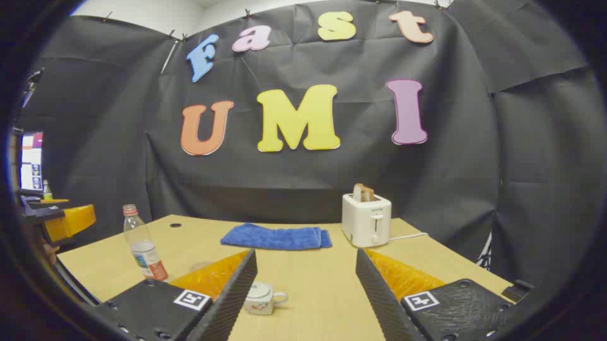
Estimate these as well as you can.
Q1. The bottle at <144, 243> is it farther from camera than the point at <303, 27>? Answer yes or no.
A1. no

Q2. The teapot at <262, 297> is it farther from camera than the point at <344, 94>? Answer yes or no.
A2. no

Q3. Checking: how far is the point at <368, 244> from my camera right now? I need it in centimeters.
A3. Along the camera's viewing axis, the point at <368, 244> is 56.3 cm out.

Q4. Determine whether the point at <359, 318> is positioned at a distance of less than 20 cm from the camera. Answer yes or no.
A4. no

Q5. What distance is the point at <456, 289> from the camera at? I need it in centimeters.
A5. Measured from the camera, the point at <456, 289> is 6.0 cm away.

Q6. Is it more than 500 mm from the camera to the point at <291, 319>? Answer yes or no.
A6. no

